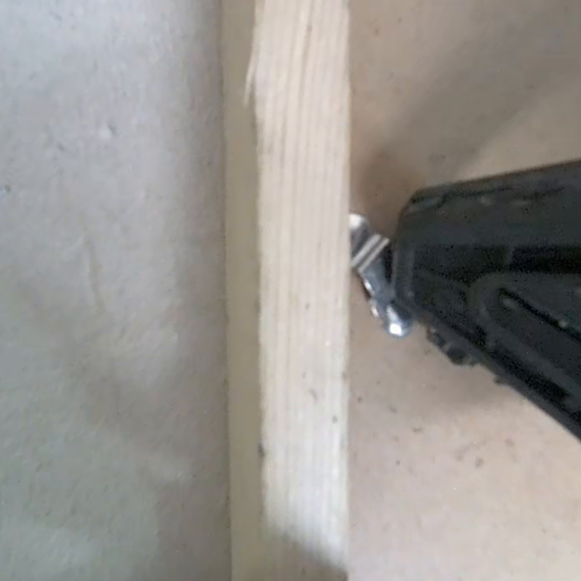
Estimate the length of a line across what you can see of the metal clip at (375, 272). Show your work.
Physical span ≈ 2.1 cm
Edges: (359, 215), (393, 336)
Span in the image = √((393 − 359)² + (336 − 215)²) = 126 px
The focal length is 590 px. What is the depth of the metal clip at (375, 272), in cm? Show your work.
Distance = focal length × physical span / span in the image = 590 × 2.1 / 126 = 9.8 cm
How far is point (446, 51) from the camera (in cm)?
10.2
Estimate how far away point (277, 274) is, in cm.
8.4
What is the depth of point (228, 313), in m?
0.094
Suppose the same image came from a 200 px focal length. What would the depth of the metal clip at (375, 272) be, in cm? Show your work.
Distance = focal length × physical span / span in the image = 200 × 2.1 / 126 = 3.3 cm
